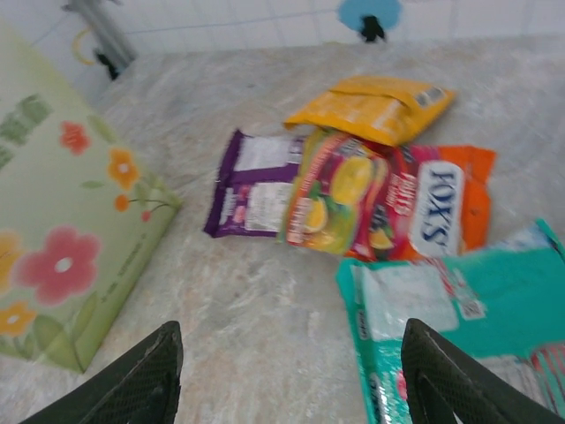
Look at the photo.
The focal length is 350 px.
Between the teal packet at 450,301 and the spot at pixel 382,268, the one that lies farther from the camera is the spot at pixel 382,268.
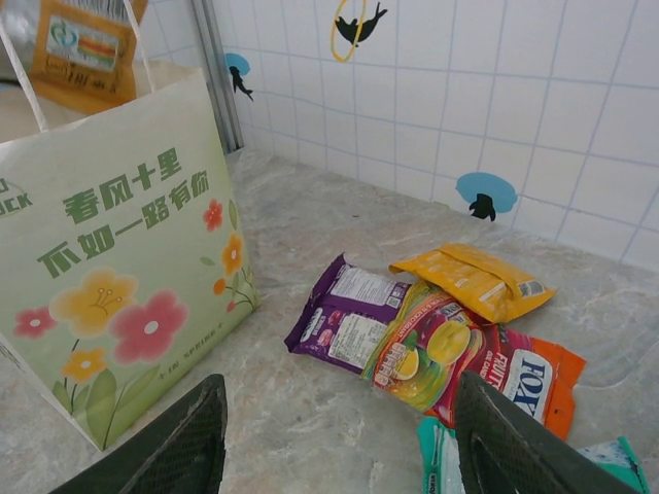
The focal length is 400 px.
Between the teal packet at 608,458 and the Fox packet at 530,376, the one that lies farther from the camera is the Fox packet.
